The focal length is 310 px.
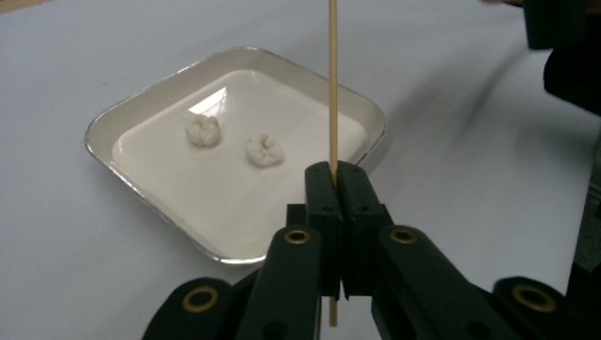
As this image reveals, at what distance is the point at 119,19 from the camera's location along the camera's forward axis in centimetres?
31.3

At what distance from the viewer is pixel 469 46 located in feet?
1.043

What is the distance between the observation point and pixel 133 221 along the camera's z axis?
0.555 feet

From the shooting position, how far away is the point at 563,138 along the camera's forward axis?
9.14 inches

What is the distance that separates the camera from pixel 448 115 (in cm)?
24.3

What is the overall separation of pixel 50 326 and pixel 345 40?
1.016 ft

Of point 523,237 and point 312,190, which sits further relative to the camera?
point 523,237

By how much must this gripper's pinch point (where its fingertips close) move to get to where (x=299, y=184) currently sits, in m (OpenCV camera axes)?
(-0.010, 0.002, 0.075)

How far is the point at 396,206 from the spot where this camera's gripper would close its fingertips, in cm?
8.7

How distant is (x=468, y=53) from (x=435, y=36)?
0.041 meters

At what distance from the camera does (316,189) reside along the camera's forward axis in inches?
3.35

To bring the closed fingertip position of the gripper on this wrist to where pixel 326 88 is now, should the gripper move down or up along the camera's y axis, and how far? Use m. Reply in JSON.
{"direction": "up", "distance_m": 0.069}

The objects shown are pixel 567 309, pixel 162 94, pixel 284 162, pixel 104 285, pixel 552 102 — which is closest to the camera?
pixel 567 309

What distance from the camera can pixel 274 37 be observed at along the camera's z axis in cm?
30.8

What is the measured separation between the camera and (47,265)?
0.495ft

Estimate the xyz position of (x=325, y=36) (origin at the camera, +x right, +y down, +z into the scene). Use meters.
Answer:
(0.025, -0.138, 0.315)

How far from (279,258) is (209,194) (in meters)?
0.128

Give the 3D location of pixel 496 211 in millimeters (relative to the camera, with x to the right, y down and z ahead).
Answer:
(119, 25, 186)

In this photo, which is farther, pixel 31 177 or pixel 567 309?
pixel 31 177

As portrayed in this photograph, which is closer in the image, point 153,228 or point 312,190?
point 312,190

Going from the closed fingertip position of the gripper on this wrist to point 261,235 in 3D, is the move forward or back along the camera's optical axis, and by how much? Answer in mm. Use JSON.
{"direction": "forward", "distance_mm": 52}

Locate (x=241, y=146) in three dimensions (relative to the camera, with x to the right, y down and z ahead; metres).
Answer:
(-0.039, -0.016, 0.205)

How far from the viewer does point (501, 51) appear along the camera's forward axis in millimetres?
314

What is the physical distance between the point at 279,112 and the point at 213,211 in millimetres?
93

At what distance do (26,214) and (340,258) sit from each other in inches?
7.26

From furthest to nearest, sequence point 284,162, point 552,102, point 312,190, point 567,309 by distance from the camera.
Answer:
point 552,102 > point 284,162 > point 312,190 > point 567,309

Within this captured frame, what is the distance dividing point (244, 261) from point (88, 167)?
126 mm
